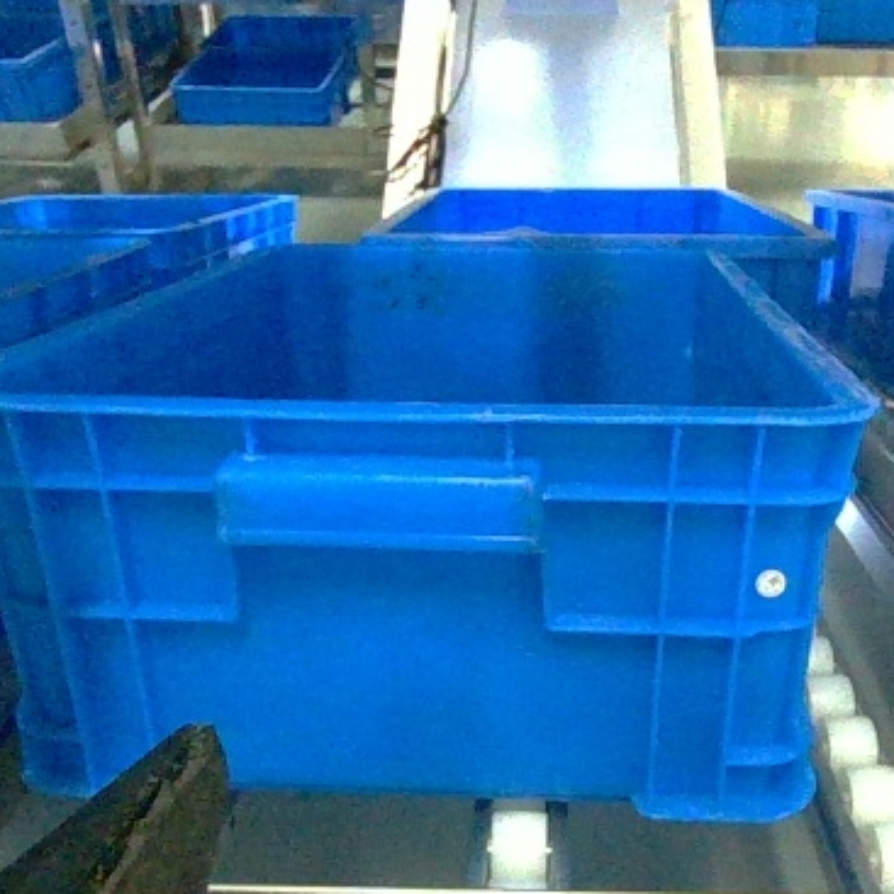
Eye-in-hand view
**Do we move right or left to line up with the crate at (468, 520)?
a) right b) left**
b)

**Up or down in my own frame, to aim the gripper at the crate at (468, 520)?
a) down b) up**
a)

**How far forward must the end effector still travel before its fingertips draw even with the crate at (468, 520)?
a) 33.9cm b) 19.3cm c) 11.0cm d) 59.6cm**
b)

